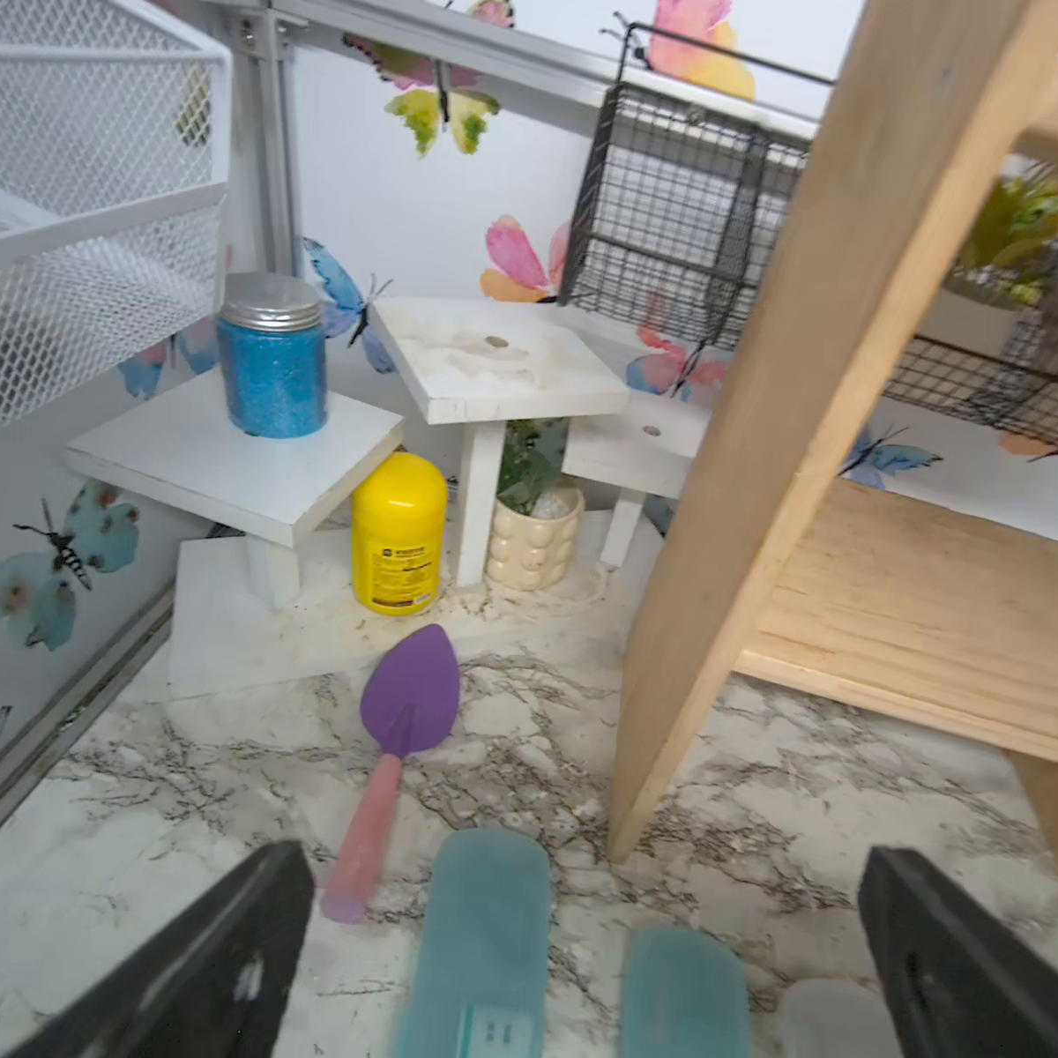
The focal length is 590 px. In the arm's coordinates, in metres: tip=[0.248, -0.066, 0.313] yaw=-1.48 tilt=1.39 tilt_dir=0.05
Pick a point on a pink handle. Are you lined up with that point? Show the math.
Pink handle: pixel (354, 875)
Where the gripper would land if it went straight down: below the image
Gap right in the image ≈ -0.069 m
Gap up in the image ≈ 0.118 m
Image right, in the arm's axes = (cos(yaw), sin(yaw)) = (cos(-1.48), sin(-1.48)) = (0.091, -0.996)
Image up, in the arm's axes = (-sin(yaw), cos(yaw)) = (0.996, 0.091)
Move = gap right * image right + gap up * image up = -0.069 * (0.091, -0.996) + 0.118 * (0.996, 0.091) = (0.111, 0.079) m
Goal = tip + move = (0.248, -0.066) + (0.111, 0.079) = (0.359, 0.013) m
Length of the move = sqrt(0.111^2 + 0.079^2) = 0.136 m
Lined up (within 0.02 m)? 0.136 >= 0.02, so no
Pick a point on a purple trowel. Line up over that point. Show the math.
Purple trowel: pixel (413, 685)
Where the gripper would land if it went straight down: below the image
Gap right in the image ≈ -0.066 m
Gap up in the image ≈ 0.256 m
Image right, in the arm's axes = (cos(yaw), sin(yaw)) = (cos(-1.48), sin(-1.48)) = (0.091, -0.996)
Image up, in the arm's axes = (-sin(yaw), cos(yaw)) = (0.996, 0.091)
Move = gap right * image right + gap up * image up = -0.066 * (0.091, -0.996) + 0.256 * (0.996, 0.091) = (0.249, 0.089) m
Goal = tip + move = (0.248, -0.066) + (0.249, 0.089) = (0.497, 0.023) m
Length of the move = sqrt(0.249^2 + 0.089^2) = 0.264 m
Lined up to begin with (within 0.02 m)? 0.264 >= 0.02, so no
